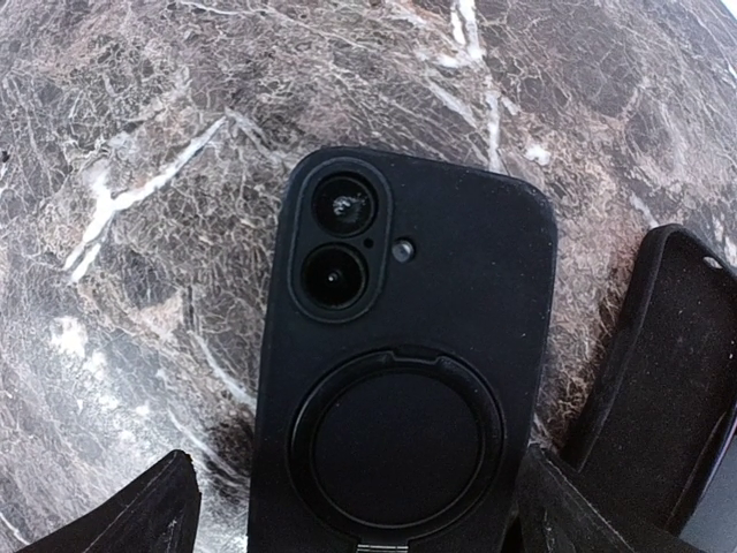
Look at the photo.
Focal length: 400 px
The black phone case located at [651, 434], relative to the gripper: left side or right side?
Right
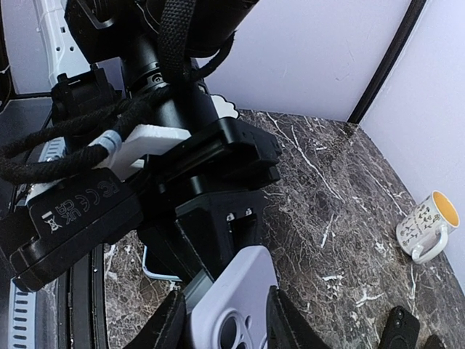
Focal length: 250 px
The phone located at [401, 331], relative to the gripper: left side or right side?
Right
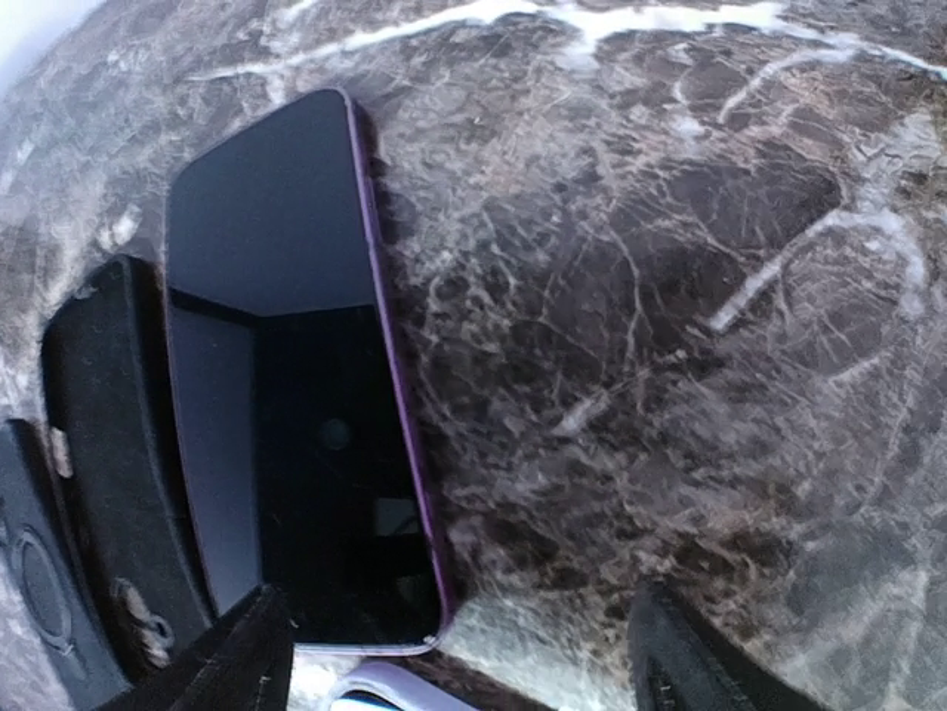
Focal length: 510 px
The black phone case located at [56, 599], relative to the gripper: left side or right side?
Left
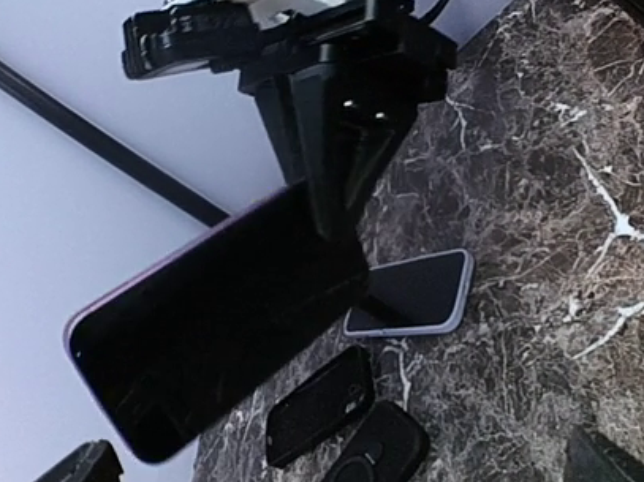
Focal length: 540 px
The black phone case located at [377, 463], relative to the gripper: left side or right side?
Right
